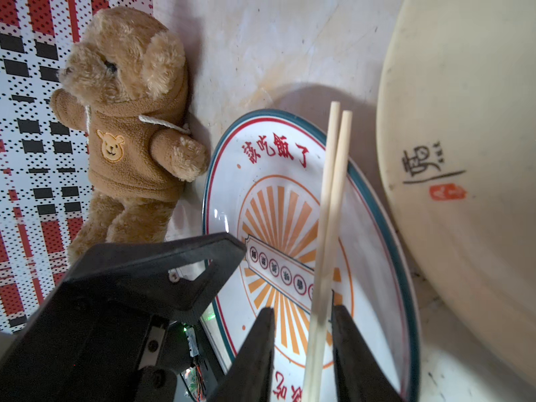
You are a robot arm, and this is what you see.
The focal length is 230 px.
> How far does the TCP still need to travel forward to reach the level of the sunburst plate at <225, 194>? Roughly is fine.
roughly 11 cm
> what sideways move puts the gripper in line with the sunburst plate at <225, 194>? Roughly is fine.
7 cm left
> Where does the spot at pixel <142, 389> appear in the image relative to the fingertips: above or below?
below
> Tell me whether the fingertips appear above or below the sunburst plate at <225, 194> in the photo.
below
